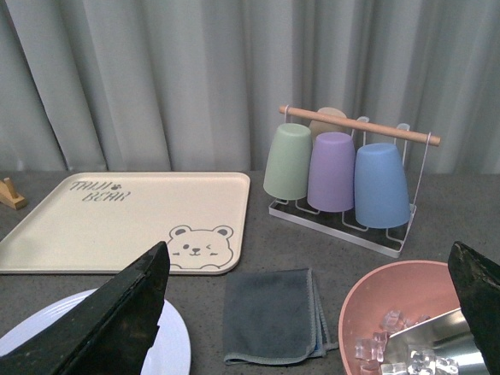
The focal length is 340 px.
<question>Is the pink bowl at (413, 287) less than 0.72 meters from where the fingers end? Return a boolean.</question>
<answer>true</answer>
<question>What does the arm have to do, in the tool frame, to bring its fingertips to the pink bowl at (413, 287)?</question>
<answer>14.7 centimeters to the right; 22.9 centimeters down; 18.8 centimeters forward</answer>
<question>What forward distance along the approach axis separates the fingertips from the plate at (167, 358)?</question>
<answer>13.6 centimeters</answer>
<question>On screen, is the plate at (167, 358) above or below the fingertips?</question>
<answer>below</answer>
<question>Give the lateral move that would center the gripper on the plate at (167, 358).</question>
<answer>12.1 centimeters to the left</answer>
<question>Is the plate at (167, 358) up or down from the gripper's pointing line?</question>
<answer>down</answer>
